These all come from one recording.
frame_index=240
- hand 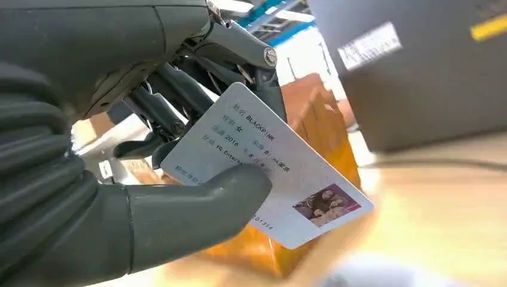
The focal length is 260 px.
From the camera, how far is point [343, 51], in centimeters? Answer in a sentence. The depth of point [343, 51] is 32.8 centimetres.
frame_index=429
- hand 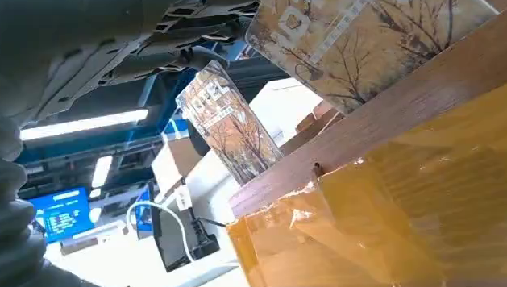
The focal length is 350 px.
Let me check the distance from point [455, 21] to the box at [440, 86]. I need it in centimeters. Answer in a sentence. Measured in 3D, the distance from point [455, 21] to the box at [440, 86] is 1.5 centimetres.
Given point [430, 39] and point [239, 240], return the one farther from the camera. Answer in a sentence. Between point [430, 39] and point [239, 240], the greater distance from the camera belongs to point [239, 240].
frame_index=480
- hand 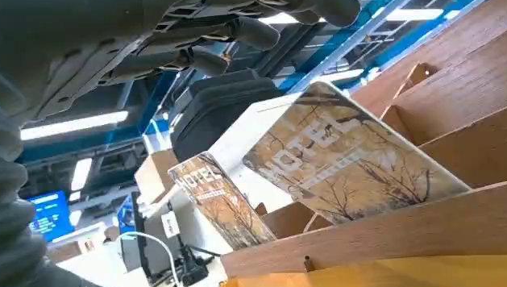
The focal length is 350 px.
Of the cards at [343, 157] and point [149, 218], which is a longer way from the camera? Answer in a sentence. Out of the cards at [343, 157] and point [149, 218], the one further from the camera is point [149, 218].
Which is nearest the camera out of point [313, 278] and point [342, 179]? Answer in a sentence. Between point [313, 278] and point [342, 179], the one closer to the camera is point [342, 179].
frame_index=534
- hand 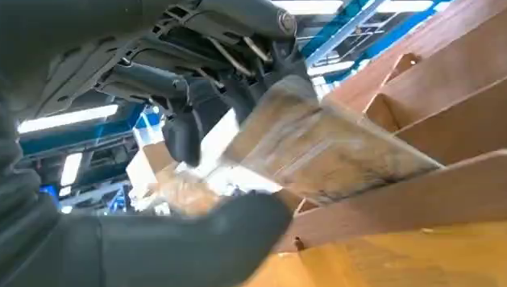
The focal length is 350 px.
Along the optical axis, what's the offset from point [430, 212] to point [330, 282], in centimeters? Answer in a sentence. Compared with point [430, 212], point [330, 282] is farther from the lens by 4.5 centimetres.
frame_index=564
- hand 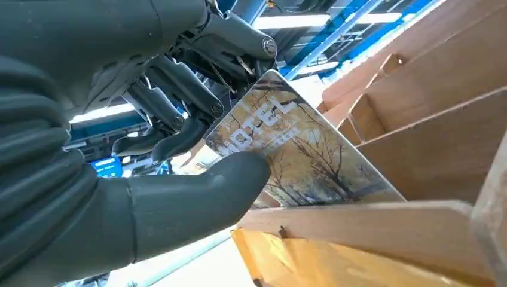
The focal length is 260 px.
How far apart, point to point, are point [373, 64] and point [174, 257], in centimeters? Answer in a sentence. The actual distance between point [373, 64] and point [174, 257] is close to 39.1 centimetres.
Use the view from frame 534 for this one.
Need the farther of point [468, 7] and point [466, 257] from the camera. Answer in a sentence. As for point [468, 7] and point [466, 257], the farther away is point [468, 7].
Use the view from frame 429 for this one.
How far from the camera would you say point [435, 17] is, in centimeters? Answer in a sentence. The depth of point [435, 17] is 8.2 centimetres.
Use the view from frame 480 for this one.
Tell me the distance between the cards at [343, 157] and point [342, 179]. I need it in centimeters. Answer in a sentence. Going straight from the cards at [343, 157] to point [342, 179] covers 1.0 centimetres.
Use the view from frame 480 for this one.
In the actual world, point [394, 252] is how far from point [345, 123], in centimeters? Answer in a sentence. The estimated distance from point [345, 123] to point [394, 252] is 4.8 centimetres.
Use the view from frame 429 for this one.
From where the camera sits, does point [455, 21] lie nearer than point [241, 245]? Yes
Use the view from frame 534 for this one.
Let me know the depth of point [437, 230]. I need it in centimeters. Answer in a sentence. By my estimate, point [437, 230] is 9.6 centimetres from the camera.
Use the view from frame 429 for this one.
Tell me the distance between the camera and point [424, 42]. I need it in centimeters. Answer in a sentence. Point [424, 42] sits 8.7 centimetres from the camera.
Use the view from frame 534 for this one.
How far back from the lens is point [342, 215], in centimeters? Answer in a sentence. The camera sees point [342, 215] at a depth of 12.4 centimetres.
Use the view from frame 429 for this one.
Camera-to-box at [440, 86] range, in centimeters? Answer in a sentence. The range from the camera to the box at [440, 86] is 8.6 centimetres.
